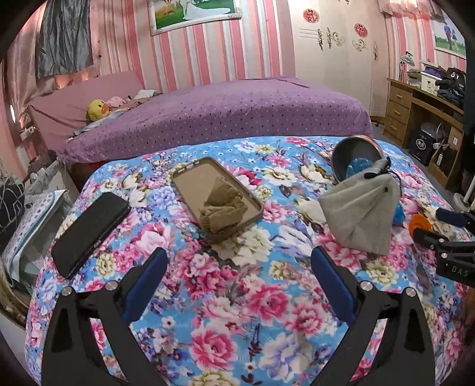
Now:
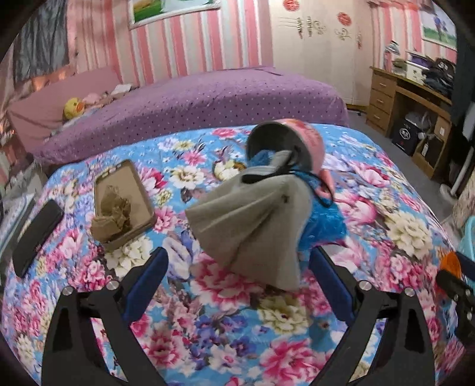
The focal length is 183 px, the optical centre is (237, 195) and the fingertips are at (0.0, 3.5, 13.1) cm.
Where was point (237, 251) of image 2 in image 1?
[354, 229]
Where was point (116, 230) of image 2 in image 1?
[238, 219]
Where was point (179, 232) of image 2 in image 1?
[292, 220]
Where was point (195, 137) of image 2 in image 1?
[272, 142]
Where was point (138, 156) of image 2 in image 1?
[217, 155]
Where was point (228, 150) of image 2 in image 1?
[306, 156]
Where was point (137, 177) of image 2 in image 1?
[227, 174]
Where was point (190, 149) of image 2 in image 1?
[272, 152]
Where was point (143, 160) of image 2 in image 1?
[225, 159]
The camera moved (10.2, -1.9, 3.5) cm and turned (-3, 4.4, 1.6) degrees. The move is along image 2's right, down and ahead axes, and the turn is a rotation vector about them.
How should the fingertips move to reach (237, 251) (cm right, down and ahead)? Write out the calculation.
Same point in image 1: (354, 229)
Lens distortion: too large to triangulate
Depth by eye ≈ 12.1 cm
Right of the camera ≈ 0.0 cm
Down from the camera ≈ 3.9 cm
Offset = (right, down, depth) - fingertips = (0.0, 3.9, 12.1) - (0.0, 3.5, 13.1) = (0.0, 0.4, -1.0) cm
Would closing now pinch that exact spot? yes
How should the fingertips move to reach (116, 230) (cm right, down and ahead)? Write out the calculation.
Same point in image 1: (238, 219)
Lens distortion: too large to triangulate
Depth by eye ≈ 14.3 cm
Right of the camera ≈ -11.5 cm
Down from the camera ≈ 3.3 cm
Offset = (right, down, depth) - fingertips = (-11.5, 3.3, 14.3) - (0.0, 3.5, 13.1) = (-11.5, -0.2, 1.2) cm
Would closing now pinch that exact spot? no
